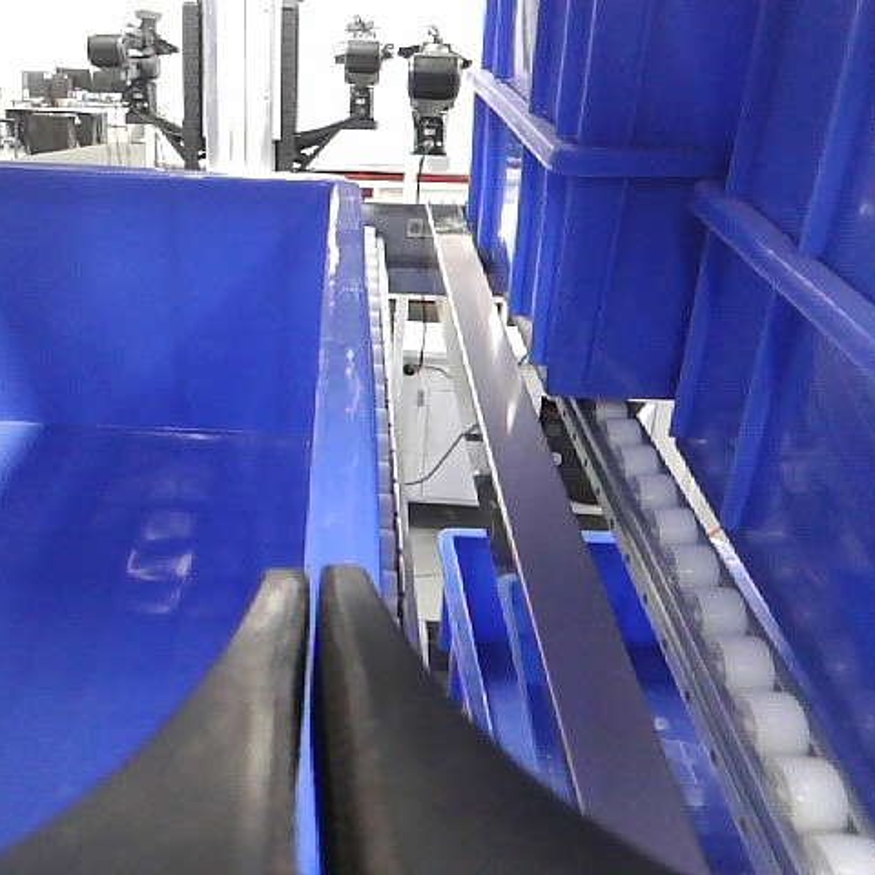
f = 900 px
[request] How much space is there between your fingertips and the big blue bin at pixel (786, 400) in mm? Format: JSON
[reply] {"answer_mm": 408}
